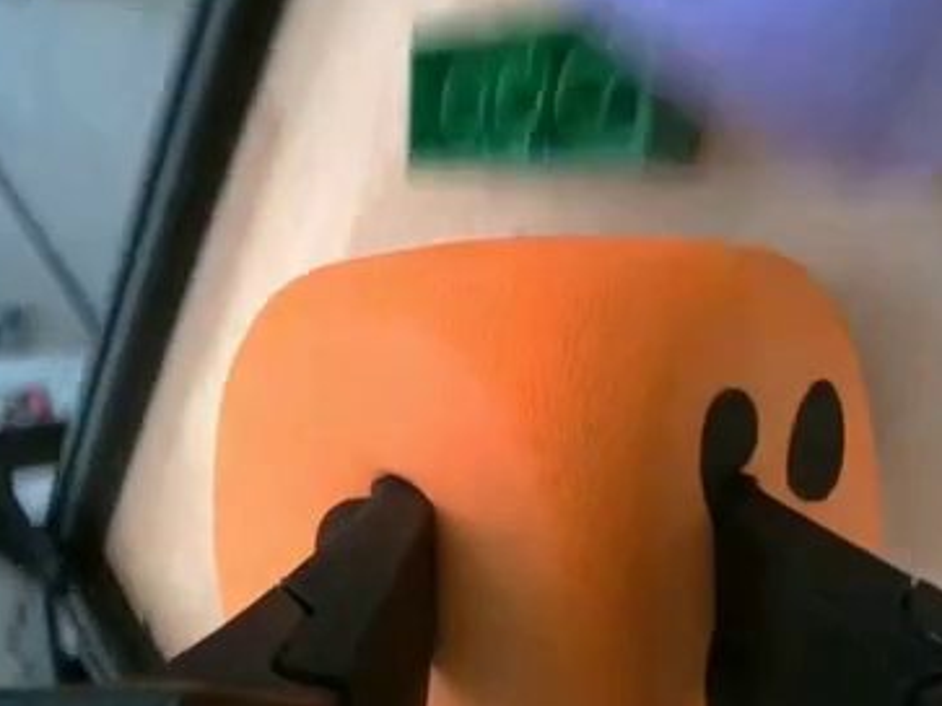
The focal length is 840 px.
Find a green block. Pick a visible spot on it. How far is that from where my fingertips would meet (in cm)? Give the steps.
Where the fingertips would meet: pixel (559, 505), depth ≈ 11.0 cm
Green block: pixel (489, 81), depth ≈ 20.8 cm
Forward = object depth − fingertip depth = 20.8 − 11.0 = 9.8 cm
Right of the fingertips ≈ -0.8 cm
Down from the fingertips ≈ -8.7 cm
Straight-line distance = √(forward² + right² + down²) = √(9.8² + (-0.8)² + (-8.7)²) = 13.1 cm
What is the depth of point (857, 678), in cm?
6.6
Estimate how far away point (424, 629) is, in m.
0.09
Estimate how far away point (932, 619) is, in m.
0.07
